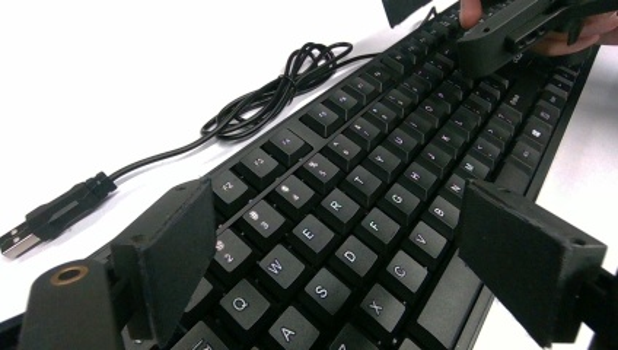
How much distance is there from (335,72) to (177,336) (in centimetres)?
19.5

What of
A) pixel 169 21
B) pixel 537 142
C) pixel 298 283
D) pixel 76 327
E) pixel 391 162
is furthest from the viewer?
pixel 169 21

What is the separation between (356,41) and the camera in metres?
0.262

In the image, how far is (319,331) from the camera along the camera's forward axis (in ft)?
0.361

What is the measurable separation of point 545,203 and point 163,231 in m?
0.206

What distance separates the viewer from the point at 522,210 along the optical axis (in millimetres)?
72

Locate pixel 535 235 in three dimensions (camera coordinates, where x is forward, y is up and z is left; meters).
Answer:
(0.067, -0.013, -0.048)

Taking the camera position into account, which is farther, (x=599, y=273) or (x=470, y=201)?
(x=470, y=201)

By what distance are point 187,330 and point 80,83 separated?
17.3 centimetres

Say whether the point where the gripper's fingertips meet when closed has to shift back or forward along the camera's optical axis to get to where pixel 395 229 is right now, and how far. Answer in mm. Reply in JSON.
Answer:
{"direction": "forward", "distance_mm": 25}

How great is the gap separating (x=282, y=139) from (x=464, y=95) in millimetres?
132

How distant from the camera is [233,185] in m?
0.138

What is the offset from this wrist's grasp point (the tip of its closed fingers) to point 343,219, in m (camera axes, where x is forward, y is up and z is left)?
(0.024, -0.012, -0.005)

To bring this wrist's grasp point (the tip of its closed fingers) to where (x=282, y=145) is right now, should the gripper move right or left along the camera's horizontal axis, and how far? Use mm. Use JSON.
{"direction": "left", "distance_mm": 23}

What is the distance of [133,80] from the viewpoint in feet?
0.666

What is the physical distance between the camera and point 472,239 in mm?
83

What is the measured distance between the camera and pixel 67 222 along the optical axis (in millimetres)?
135

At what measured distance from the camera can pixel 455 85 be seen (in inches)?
8.32

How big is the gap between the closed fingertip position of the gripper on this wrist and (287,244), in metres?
0.034

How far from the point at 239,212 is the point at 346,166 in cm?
5.6

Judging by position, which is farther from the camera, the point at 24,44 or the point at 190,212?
the point at 24,44

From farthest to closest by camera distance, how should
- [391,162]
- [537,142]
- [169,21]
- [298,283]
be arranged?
1. [169,21]
2. [537,142]
3. [391,162]
4. [298,283]

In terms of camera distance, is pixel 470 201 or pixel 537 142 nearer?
pixel 470 201

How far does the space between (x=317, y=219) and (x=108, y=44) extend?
203mm

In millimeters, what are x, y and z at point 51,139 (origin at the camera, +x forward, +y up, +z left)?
(166, 19, 136)

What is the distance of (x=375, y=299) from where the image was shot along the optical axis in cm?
11.9

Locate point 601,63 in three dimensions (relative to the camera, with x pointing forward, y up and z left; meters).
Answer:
(0.293, 0.104, -0.272)
